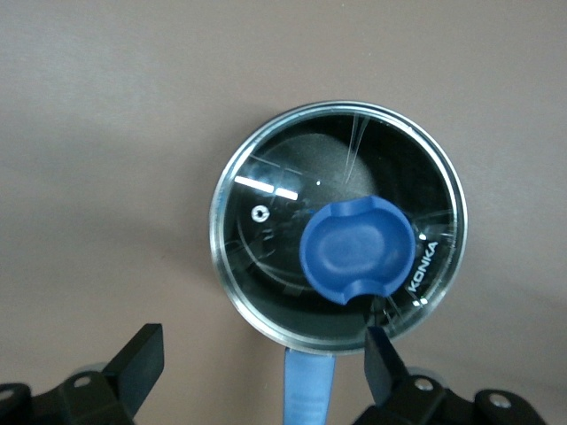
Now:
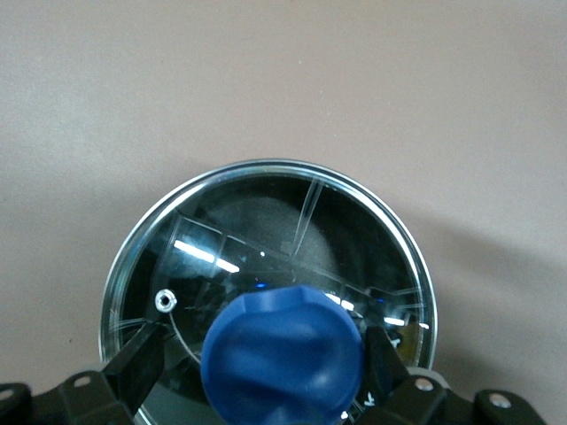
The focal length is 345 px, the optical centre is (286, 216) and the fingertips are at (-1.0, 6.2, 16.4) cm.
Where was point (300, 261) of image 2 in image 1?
[349, 188]
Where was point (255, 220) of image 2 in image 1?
[309, 154]
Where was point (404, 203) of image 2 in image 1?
[436, 133]
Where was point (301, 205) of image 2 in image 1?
[348, 140]
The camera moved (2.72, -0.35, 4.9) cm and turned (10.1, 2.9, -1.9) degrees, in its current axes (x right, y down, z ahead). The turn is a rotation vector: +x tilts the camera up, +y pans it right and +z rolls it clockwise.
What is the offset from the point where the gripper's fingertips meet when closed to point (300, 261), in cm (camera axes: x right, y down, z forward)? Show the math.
In image 1: (349, 188)
Lens distortion: small
With the camera's turn undone = (349, 188) rotated by (-10.1, -2.9, 1.9) degrees = (331, 251)
Parallax in x = 331 - 300 = 31 px
Pixels from centre = 331 - 286 = 45 px
Depth = (focal length * move right - pixels from centre * move ahead) / parallax = (345 * 2.72 - 45 * 4.9) / 31 = (938.4 - 220.5) / 31 = 717.9 / 31 = 23.2 cm
Right of the camera = (x - centre x) * depth / focal length = (300 - 286) * 23.2 / 345 = 0.9 cm
Down from the camera = (y - centre y) * depth / focal length = (261 - 216) * 23.2 / 345 = 3.0 cm
Offset = (right, down, depth) - fingertips = (0.9, 3.0, 23.2) - (-1.0, 6.2, 16.4) = (1.9, -3.2, 6.8) cm
Between the fingers? no
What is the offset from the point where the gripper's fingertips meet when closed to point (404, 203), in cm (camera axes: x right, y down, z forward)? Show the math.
In image 1: (436, 133)
Lens distortion: small, but the parallax is too slight for a reliable depth
Depth ~ 27.0 cm
Right of the camera = (x - centre x) * depth / focal length = (404 - 286) * 27.0 / 345 = 9.2 cm
Down from the camera = (y - centre y) * depth / focal length = (203 - 216) * 27.0 / 345 = -1.0 cm
Offset = (right, down, depth) - fingertips = (9.2, -1.0, 27.0) - (-1.0, 6.2, 16.4) = (10.2, -7.2, 10.6) cm
Between the fingers? no
